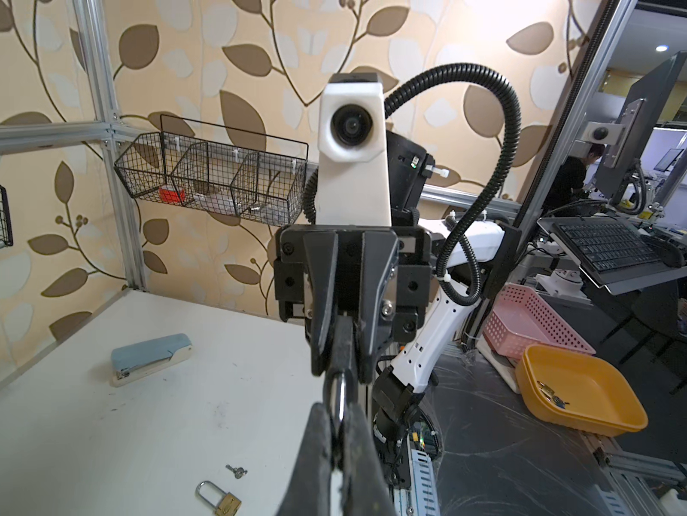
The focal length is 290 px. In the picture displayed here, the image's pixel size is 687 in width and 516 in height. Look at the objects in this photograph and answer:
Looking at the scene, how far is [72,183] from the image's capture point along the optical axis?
0.642 m

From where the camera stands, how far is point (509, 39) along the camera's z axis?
570 millimetres

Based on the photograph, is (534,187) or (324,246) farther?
(534,187)

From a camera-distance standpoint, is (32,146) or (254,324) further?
(254,324)

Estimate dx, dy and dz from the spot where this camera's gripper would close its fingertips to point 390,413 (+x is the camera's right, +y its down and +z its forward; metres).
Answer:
(0.086, 0.212, 0.427)

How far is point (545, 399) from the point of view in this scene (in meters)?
0.642

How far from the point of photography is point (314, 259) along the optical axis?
0.486ft

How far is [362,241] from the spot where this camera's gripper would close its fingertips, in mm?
96

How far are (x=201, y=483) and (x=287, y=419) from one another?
0.172m

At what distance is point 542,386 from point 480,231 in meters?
0.537

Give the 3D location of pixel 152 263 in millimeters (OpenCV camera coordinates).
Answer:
(-587, 17, 872)

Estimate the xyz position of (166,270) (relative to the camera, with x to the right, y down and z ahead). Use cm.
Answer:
(-54.6, 3.6, 87.7)

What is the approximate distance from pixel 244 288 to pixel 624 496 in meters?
0.968

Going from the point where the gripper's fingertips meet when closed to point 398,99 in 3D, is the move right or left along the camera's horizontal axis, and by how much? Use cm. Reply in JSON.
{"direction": "right", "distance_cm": 3.2}

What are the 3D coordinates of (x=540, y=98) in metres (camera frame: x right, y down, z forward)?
(0.411, -0.311, 0.606)

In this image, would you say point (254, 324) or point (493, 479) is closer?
point (493, 479)

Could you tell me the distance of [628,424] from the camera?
624 millimetres

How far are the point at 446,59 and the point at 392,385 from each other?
61.1 cm

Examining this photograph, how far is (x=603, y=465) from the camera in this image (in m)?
0.610

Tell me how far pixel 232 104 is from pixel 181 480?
701 mm

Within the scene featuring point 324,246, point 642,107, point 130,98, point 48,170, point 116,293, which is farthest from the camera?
point 116,293

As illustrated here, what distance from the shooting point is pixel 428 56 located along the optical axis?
59.2cm

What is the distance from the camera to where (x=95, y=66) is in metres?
0.633

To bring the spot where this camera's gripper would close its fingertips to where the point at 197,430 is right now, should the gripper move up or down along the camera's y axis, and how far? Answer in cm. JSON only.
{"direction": "down", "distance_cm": 25.2}

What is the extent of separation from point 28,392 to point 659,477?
4.180 feet

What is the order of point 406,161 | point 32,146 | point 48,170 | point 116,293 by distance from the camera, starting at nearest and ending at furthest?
point 406,161
point 32,146
point 48,170
point 116,293

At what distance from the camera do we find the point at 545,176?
2.073 feet
